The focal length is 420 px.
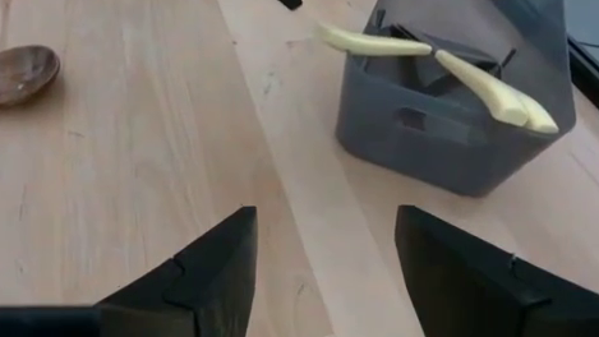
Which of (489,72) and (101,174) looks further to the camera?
(489,72)

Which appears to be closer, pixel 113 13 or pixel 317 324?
pixel 317 324

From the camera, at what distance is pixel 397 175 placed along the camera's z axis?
0.30m

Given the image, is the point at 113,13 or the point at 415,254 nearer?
the point at 415,254

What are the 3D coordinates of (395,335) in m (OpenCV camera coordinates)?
(0.054, 0.094, 0.238)

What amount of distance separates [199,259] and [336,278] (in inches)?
7.50

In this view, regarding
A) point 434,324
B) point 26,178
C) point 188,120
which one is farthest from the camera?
point 188,120

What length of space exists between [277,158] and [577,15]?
8.050 feet

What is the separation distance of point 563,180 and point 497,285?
12.15 inches

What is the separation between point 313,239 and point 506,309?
0.674 feet

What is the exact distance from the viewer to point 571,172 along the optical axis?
32.7 cm

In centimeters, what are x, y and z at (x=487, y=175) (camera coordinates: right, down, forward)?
(12.3, 0.4, 27.4)

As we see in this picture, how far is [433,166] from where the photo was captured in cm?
28.4

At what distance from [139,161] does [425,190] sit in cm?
20.3

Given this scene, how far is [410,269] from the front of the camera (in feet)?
0.32

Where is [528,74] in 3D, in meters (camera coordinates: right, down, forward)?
(0.176, -0.073, 0.319)

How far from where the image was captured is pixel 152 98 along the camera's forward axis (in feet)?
1.04

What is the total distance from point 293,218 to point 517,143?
143mm

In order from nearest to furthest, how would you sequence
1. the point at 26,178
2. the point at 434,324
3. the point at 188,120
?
the point at 434,324 < the point at 26,178 < the point at 188,120

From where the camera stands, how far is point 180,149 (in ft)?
0.96

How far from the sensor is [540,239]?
0.29 meters

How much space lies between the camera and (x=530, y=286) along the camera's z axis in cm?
6.5

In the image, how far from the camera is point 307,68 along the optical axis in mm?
359
